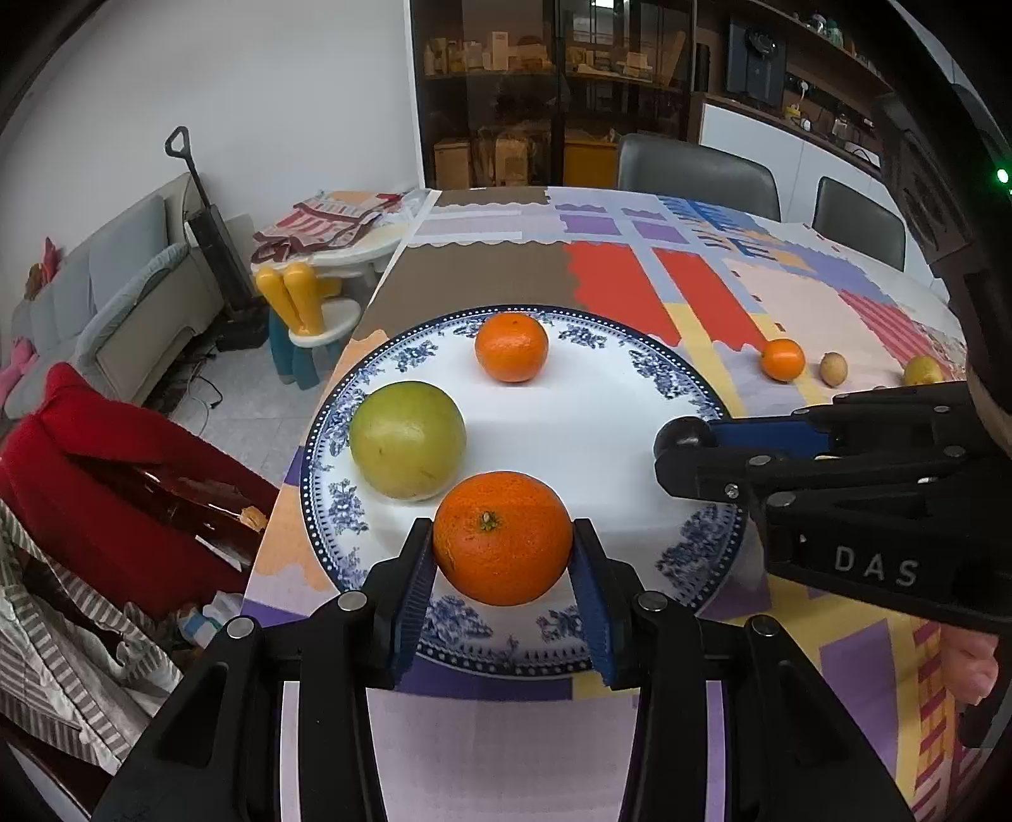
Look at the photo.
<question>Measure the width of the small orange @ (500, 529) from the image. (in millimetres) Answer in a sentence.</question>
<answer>It measures about 39 mm.</answer>
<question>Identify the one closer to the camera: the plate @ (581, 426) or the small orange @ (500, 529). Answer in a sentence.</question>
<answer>The small orange is the nearer one.</answer>
